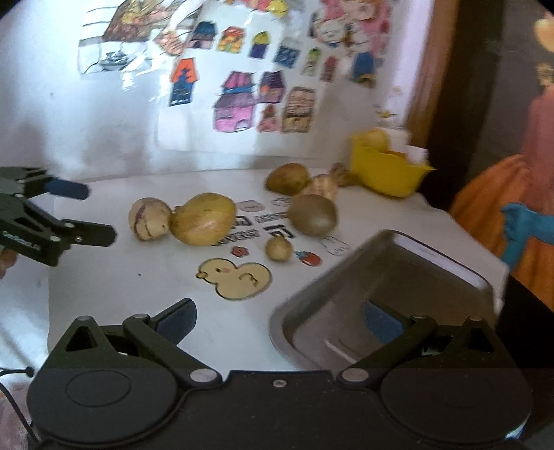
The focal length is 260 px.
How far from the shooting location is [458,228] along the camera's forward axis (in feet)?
1.681

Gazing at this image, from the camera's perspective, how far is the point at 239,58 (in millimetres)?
346

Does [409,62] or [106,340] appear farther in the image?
[409,62]

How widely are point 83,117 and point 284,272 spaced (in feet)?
1.183

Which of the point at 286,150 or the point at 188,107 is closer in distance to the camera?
the point at 188,107

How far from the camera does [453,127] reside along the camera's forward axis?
642mm

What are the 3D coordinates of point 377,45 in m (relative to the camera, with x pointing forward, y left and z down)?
(0.472, -0.241, -0.479)

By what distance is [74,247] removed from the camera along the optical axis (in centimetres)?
21.3

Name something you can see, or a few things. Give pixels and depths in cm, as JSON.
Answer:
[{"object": "metal tray", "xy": [350, 311], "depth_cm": 23.7}, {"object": "printed duck", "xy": [237, 277], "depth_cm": 24.4}]

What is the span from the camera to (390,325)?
0.097m

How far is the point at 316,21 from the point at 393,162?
1.081ft

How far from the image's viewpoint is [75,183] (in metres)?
0.212

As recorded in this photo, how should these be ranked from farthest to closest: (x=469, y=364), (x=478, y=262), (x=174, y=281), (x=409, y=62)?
(x=409, y=62) → (x=478, y=262) → (x=174, y=281) → (x=469, y=364)

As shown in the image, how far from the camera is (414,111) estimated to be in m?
0.559

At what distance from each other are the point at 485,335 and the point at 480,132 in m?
0.843

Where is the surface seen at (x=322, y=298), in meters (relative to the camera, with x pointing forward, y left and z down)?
(0.242, -0.041, 0.057)

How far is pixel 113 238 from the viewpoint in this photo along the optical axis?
7.21 inches

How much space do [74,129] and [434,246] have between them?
0.616m
